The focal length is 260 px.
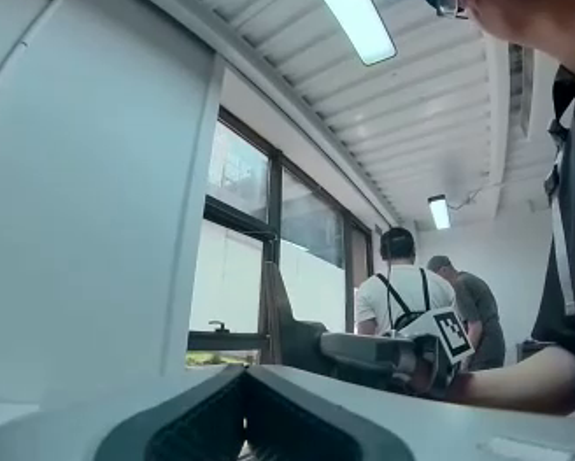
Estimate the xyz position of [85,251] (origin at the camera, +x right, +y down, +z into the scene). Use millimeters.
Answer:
(-710, 74, 765)

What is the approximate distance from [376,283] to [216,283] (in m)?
0.99

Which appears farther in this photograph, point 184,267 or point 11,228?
point 184,267

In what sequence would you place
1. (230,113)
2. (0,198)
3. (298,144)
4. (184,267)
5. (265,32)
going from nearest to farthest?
(0,198) < (184,267) < (265,32) < (230,113) < (298,144)

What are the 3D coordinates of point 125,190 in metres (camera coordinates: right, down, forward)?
(-0.650, -0.169, 0.938)

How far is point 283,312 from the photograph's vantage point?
276 mm

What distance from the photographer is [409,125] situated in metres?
2.50

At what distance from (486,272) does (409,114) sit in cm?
293.2

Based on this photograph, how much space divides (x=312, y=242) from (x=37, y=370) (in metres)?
2.57

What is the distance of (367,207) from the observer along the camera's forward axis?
3745 millimetres

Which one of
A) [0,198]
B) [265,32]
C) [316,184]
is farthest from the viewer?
[316,184]

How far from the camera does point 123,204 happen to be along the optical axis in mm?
924

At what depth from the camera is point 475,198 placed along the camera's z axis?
3492 millimetres

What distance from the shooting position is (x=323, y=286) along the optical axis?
290.4 centimetres

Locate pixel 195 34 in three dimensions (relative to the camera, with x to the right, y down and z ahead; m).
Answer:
(-0.556, -1.305, 1.439)

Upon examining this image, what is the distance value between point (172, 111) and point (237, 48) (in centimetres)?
75.1

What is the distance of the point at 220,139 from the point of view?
1.92 metres

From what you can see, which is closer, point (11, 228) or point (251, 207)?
point (11, 228)

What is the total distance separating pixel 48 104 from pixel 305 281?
2402 mm

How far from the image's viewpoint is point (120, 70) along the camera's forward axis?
974mm

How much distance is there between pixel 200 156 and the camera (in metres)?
1.28

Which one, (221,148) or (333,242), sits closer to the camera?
(221,148)

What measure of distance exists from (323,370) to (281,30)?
204.9 centimetres
